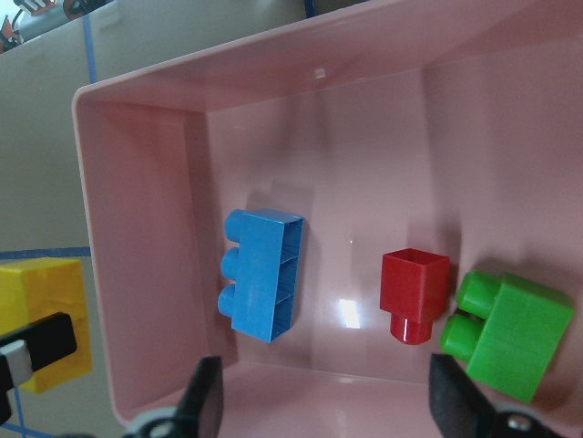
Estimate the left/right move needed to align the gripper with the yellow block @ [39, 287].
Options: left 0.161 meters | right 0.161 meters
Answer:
left 0.161 meters
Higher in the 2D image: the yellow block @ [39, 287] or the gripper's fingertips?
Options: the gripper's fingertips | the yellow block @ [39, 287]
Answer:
the yellow block @ [39, 287]
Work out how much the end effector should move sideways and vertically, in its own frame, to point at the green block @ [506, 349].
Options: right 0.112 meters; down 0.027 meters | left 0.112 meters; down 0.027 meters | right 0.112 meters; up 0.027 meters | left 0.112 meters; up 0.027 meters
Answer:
right 0.112 meters; down 0.027 meters
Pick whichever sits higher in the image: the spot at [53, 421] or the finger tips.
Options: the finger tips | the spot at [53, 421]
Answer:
the finger tips
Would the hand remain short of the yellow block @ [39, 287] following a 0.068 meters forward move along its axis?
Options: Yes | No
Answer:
Yes
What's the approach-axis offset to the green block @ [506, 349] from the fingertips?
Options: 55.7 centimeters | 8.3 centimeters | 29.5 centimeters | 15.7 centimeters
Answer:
8.3 centimeters
